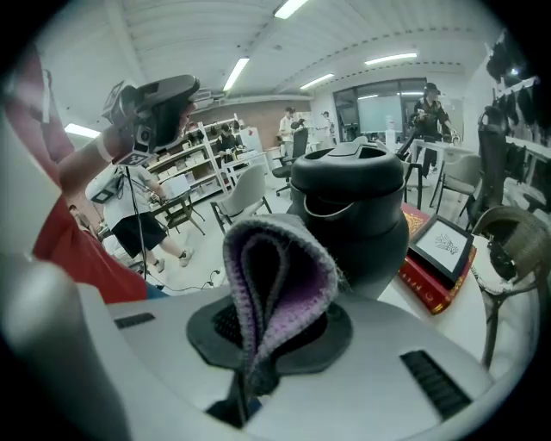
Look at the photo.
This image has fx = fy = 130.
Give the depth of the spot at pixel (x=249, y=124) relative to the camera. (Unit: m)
3.751 metres
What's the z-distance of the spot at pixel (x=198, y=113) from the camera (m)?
2.892 metres
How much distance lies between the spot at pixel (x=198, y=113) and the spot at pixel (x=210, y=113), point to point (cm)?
36.1 centimetres
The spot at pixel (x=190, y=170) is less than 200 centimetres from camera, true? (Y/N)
N
